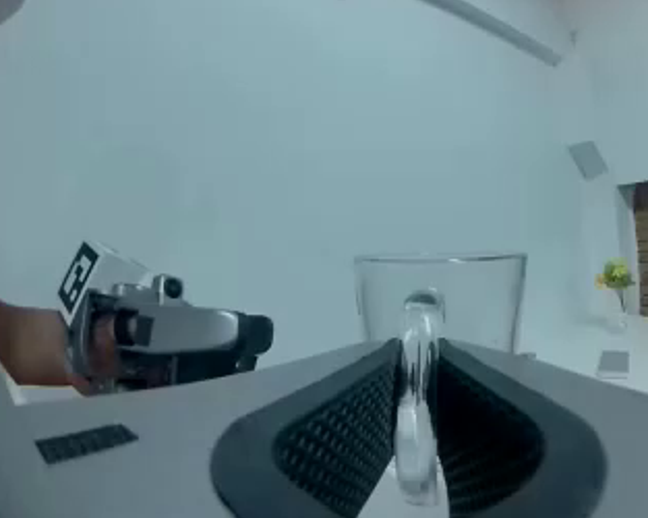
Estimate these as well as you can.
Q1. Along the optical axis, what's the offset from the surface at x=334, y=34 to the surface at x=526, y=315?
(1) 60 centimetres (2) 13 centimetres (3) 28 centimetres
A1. (3) 28 centimetres

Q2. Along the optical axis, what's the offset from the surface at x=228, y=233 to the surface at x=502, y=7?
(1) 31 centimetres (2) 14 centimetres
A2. (2) 14 centimetres

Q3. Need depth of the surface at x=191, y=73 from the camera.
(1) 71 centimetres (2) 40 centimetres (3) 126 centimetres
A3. (1) 71 centimetres

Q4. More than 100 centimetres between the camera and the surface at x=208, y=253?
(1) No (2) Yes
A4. (1) No

